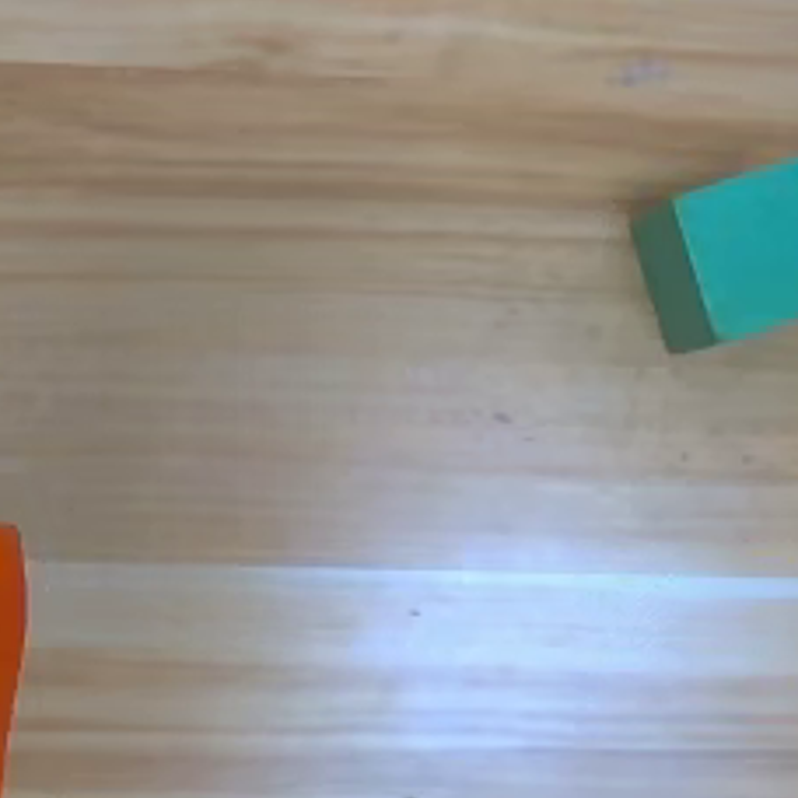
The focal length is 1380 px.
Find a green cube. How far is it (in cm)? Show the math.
Position in the image: (740, 253)
Edges: (718, 182), (764, 329)
Size in the image = sqrt((764 - 718)^2 + (329 - 182)^2) = 154 px
Real size ≈ 4.0 cm
Depth = focal length * real size / size in the image = 1380 * 4.0 / 154 = 35.8 cm
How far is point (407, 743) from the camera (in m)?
0.39
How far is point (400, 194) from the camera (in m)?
0.39
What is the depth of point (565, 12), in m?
0.39
